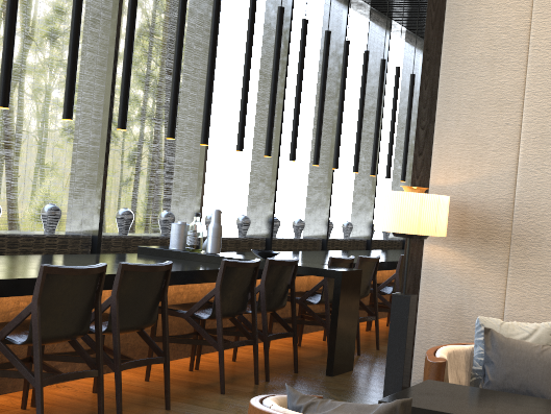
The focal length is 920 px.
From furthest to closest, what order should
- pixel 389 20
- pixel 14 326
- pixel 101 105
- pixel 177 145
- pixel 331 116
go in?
1. pixel 389 20
2. pixel 331 116
3. pixel 177 145
4. pixel 101 105
5. pixel 14 326

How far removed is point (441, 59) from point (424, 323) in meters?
1.44

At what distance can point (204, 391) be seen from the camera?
5.75 meters

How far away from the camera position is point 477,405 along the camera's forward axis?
340 cm

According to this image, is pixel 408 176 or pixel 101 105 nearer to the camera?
pixel 101 105

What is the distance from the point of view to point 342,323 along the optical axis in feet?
21.8

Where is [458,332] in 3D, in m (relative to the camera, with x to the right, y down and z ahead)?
(0.98, 0.67, 4.88)

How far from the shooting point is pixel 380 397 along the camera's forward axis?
5962 millimetres

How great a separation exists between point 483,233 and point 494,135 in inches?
20.6

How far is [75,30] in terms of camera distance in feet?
18.3

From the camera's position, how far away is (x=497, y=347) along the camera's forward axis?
427cm

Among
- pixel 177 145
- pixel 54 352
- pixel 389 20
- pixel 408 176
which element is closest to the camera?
pixel 54 352

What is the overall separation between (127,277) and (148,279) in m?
0.16

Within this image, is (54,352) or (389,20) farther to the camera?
(389,20)

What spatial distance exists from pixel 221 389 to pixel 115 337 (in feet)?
3.60

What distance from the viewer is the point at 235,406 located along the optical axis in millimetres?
5415

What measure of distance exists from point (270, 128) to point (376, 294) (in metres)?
1.71

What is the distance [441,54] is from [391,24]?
27.2 feet

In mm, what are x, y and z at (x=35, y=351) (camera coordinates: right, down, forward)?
(-1093, 665, 4335)

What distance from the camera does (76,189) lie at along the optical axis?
7592 millimetres

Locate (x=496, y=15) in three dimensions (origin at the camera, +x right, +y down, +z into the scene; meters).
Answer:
(1.18, -1.02, 4.85)

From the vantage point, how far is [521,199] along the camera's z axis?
4.75 m
